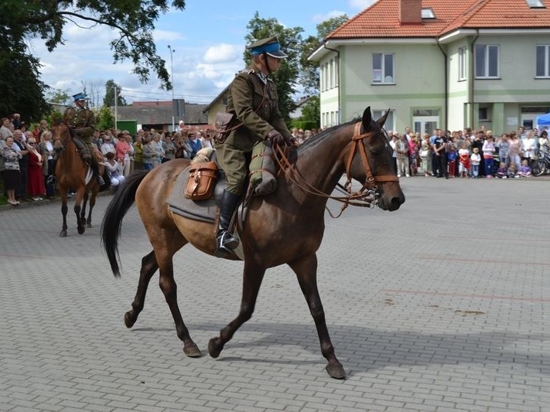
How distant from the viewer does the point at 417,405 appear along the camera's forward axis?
5413mm

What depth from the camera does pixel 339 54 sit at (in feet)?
153

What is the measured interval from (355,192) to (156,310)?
3.17 metres

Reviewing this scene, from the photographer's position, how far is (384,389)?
575cm

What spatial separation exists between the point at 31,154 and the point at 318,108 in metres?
57.7

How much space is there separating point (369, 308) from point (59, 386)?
383 cm

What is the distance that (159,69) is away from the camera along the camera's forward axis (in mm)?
28022

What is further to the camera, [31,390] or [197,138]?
[197,138]

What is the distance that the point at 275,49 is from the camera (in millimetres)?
6504

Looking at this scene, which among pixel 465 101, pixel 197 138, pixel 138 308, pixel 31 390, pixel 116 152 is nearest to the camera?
pixel 31 390

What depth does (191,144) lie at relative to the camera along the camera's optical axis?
30615mm

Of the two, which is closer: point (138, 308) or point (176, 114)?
point (138, 308)

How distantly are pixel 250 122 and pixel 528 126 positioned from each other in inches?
1661

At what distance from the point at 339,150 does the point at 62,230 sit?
387 inches

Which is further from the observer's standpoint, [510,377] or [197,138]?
[197,138]

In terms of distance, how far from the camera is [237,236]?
6.45m

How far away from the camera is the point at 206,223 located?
6747 mm

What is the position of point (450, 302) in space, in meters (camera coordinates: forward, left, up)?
(8.83, -2.05, -1.13)

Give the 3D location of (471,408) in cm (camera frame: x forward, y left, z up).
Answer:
(534, -139, -143)

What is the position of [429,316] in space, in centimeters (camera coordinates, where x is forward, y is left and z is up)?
(814, -167, -119)

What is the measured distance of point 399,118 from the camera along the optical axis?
46.6 metres

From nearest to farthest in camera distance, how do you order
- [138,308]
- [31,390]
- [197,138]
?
[31,390] < [138,308] < [197,138]

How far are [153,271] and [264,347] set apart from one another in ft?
4.87
